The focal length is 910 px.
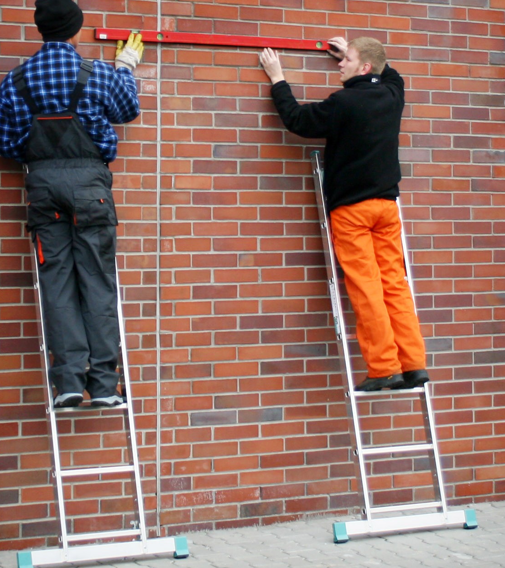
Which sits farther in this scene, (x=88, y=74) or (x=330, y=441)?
(x=330, y=441)

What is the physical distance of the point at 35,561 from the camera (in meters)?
4.08

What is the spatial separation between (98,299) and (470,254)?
2.30 metres

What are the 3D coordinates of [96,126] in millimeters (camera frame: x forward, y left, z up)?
(4349, 745, 752)

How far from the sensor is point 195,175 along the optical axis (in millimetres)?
4842

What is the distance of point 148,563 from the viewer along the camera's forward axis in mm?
4273

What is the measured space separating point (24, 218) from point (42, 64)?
76 centimetres

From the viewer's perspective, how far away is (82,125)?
170 inches

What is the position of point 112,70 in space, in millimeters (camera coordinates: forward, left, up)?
(4404, 675, 1031)

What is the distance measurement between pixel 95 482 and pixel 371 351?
61.1 inches

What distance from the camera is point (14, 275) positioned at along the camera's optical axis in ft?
14.8

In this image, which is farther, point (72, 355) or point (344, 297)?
point (344, 297)

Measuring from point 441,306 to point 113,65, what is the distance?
2288mm

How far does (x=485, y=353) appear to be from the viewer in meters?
5.41

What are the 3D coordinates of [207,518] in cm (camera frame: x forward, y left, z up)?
(482, 24, -124)

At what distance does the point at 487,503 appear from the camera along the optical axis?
17.6 ft

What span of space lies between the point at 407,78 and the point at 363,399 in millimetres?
1850

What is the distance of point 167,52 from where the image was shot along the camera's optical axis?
4778mm

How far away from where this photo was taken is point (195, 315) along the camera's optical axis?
4.82 meters

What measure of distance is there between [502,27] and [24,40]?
2.81 meters
